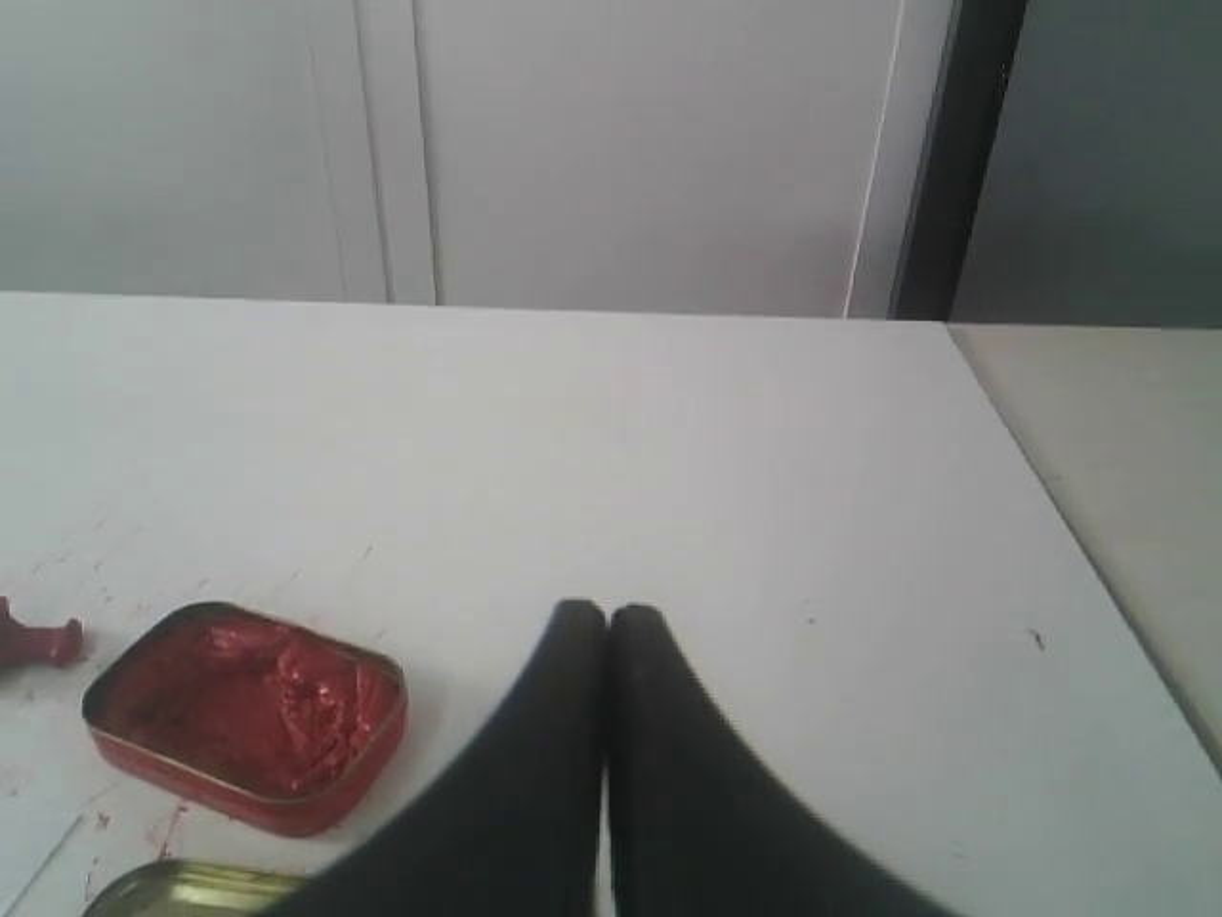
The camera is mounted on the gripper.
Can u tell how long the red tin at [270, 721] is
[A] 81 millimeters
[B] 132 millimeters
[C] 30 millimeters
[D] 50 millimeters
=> [B]
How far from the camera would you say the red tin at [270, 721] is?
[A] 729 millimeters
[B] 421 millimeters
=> [B]
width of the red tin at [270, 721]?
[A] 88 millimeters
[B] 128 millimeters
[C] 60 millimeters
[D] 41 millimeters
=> [A]
